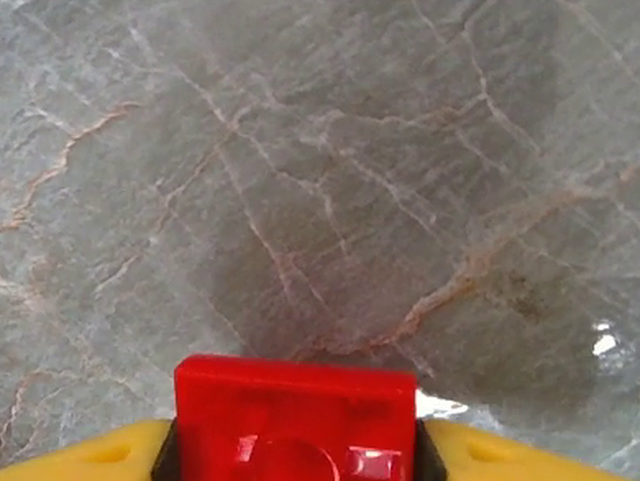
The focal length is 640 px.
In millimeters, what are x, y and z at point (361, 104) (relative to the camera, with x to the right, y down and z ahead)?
(6, -20, 94)

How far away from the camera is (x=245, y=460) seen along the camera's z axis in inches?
3.43

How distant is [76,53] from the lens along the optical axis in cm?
9.9

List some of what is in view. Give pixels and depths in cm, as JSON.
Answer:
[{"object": "red lego", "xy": [296, 476], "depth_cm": 8.7}]

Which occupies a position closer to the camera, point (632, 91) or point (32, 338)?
point (632, 91)

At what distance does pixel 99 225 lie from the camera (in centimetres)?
10.8

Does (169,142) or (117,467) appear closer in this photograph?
(117,467)

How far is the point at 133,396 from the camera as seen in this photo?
0.387 feet

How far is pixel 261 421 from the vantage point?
8.5 centimetres

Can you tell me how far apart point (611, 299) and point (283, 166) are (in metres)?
0.053

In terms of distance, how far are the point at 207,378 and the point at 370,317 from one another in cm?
3.1

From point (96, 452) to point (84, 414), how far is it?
4.6 centimetres

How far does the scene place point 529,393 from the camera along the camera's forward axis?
103mm

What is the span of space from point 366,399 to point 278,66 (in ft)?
0.161

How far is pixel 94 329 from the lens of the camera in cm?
11.5

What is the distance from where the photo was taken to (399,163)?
0.313 feet

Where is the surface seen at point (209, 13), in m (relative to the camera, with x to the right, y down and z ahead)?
(-0.017, -0.034, 0.094)

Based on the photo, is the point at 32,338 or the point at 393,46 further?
the point at 32,338
